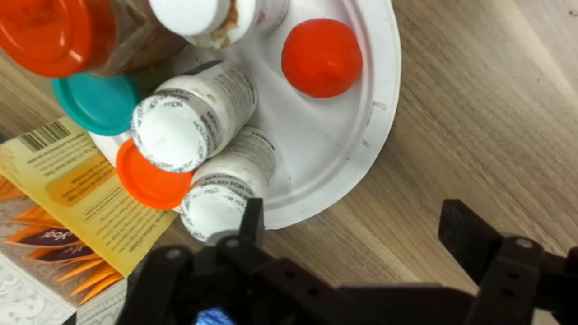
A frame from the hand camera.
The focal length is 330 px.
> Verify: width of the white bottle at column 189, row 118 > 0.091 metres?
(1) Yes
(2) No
2
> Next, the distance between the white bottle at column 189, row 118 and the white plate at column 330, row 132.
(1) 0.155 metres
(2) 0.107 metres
2
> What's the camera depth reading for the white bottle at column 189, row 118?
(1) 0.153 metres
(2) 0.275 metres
1
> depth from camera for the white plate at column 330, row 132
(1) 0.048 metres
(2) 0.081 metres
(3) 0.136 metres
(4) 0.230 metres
4
